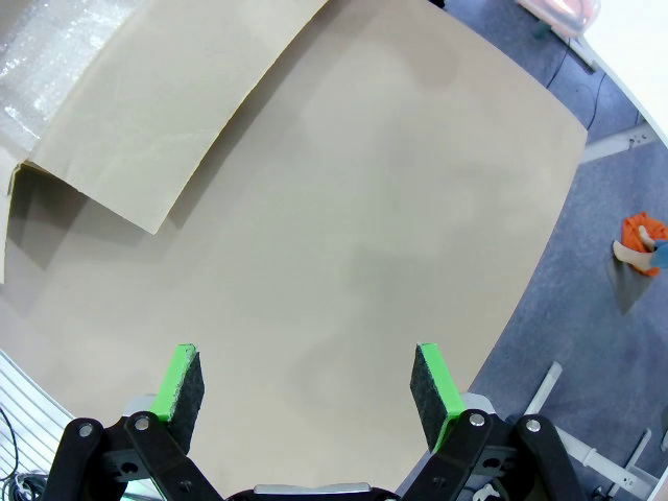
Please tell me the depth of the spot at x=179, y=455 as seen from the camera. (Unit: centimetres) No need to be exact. Around 8 cm
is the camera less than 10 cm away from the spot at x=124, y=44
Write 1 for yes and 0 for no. 0
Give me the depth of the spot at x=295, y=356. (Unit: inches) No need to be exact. Around 13 in
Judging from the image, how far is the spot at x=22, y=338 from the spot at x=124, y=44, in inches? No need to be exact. Around 12 in
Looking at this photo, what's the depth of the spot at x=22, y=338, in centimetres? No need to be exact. Around 30 cm
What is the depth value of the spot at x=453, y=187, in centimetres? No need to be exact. Around 36 cm
